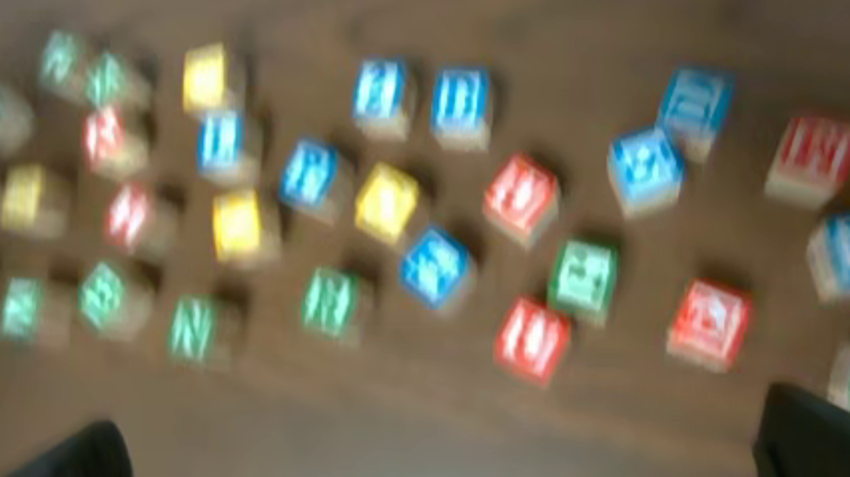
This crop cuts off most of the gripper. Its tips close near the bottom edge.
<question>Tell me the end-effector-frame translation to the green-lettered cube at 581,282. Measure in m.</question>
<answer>Right by 0.080 metres; down by 0.096 metres; forward by 0.217 metres</answer>
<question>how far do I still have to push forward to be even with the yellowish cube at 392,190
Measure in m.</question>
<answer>0.276 metres</answer>
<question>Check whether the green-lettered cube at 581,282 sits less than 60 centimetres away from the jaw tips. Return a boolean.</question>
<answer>True</answer>
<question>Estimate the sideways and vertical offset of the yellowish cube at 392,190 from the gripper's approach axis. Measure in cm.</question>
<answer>Left by 1.9 centimetres; down by 7.0 centimetres</answer>
